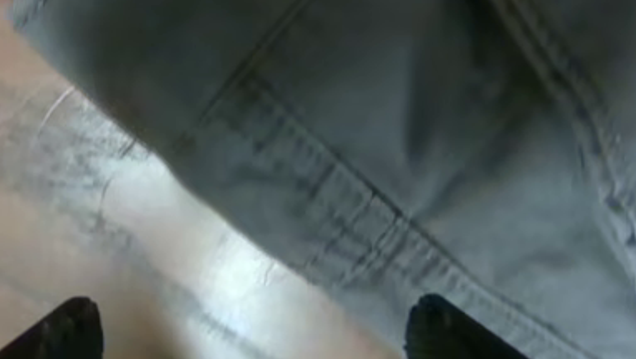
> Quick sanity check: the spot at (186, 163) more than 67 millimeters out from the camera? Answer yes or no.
Yes
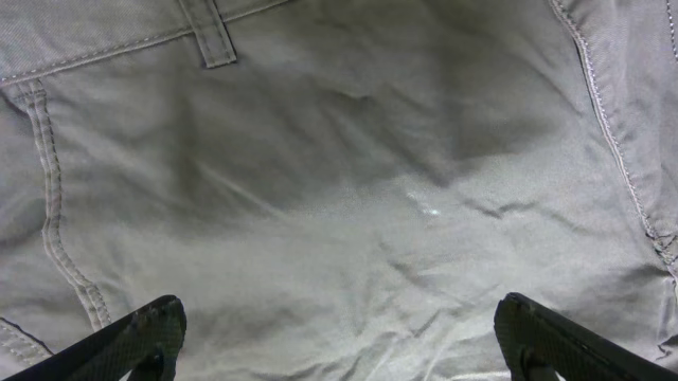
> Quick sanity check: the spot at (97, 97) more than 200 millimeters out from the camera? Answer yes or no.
No
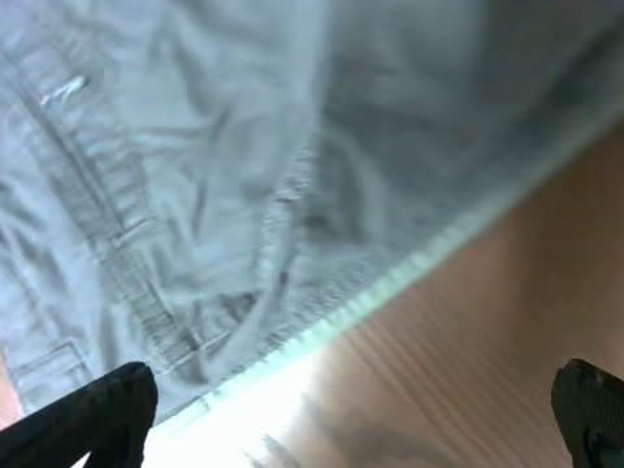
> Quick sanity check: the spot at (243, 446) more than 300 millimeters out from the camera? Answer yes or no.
No
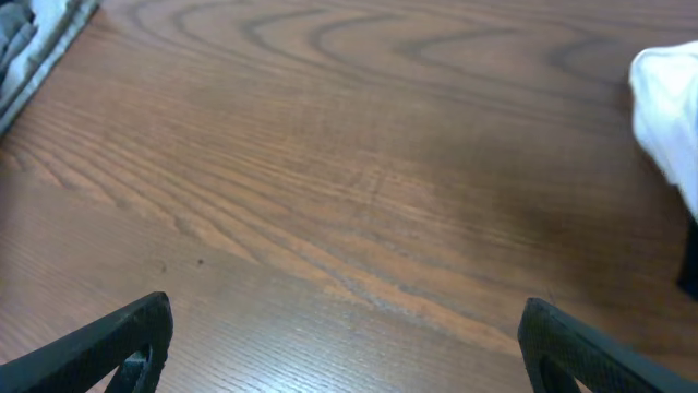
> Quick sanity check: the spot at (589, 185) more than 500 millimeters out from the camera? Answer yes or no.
No
